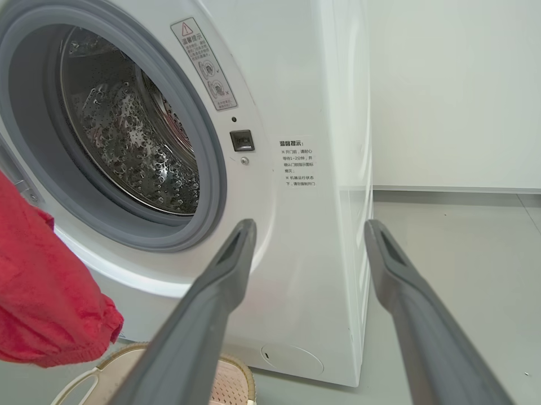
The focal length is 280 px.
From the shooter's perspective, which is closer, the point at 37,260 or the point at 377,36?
the point at 37,260

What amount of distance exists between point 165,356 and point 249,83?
0.232 m

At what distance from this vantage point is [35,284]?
229mm

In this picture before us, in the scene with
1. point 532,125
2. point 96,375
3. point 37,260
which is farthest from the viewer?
point 532,125

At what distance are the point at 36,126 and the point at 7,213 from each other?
0.280 m

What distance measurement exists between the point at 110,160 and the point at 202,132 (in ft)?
1.007

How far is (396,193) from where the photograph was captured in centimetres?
106.4

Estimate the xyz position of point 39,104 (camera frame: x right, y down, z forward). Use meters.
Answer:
(-0.335, -0.142, 0.428)

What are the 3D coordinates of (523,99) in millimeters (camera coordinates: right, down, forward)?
(682, -284, 690)

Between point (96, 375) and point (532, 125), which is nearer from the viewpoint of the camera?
point (96, 375)

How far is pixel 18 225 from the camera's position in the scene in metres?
0.234

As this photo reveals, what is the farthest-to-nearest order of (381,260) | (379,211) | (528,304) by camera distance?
(379,211)
(528,304)
(381,260)

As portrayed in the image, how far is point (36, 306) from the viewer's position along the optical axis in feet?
0.745

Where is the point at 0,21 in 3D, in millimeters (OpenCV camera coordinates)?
(-300, -201, 325)

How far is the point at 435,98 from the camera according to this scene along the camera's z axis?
776mm

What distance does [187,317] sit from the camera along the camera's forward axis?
0.069m

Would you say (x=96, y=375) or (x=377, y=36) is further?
(x=377, y=36)

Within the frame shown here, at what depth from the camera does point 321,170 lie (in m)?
0.264

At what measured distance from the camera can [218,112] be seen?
292 mm

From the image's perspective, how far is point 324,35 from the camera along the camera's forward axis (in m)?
0.217

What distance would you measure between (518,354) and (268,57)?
67.2 cm

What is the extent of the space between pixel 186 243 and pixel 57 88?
0.296 m

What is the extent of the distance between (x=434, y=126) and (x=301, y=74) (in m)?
0.758
